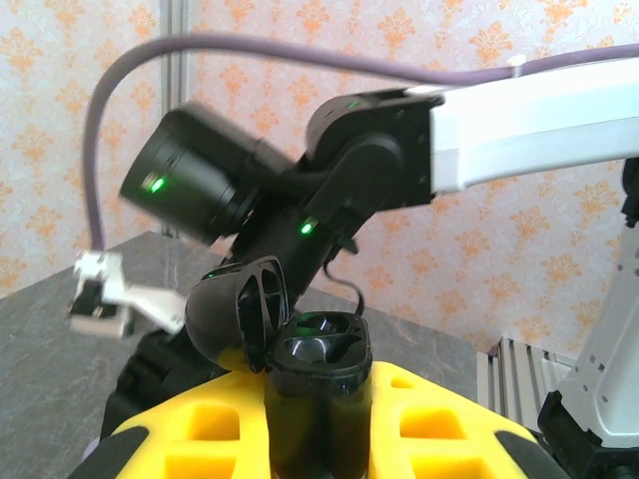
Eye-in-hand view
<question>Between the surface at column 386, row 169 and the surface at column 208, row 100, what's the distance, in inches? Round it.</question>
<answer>26 inches</answer>
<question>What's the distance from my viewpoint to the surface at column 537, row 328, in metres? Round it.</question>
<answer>0.69 metres</answer>
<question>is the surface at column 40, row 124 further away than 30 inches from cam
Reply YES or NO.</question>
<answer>NO</answer>
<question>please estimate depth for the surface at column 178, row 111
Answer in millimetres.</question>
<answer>206 millimetres</answer>
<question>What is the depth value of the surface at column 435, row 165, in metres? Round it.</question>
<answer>0.21 metres</answer>
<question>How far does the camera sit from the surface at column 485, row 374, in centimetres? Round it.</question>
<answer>64 centimetres</answer>
